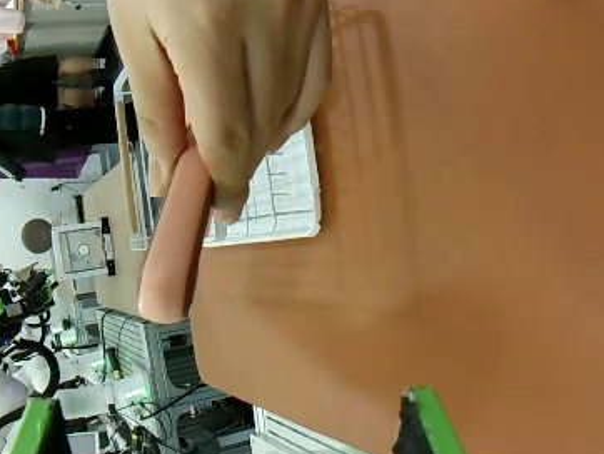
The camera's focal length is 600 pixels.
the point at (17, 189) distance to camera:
16 feet
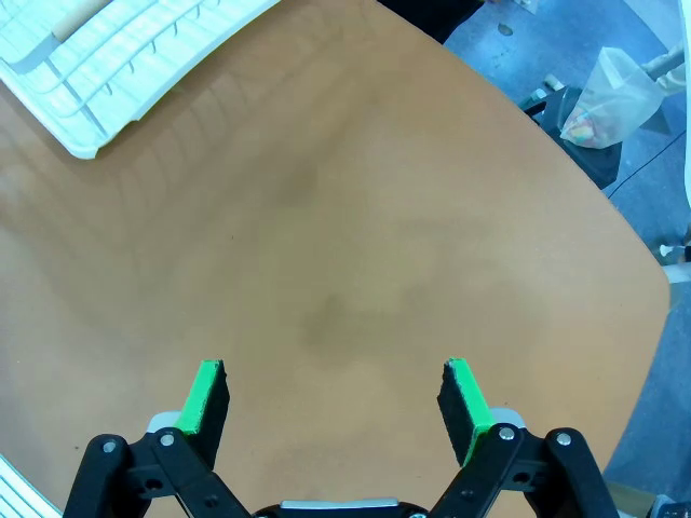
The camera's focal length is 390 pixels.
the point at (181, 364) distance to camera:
1 foot
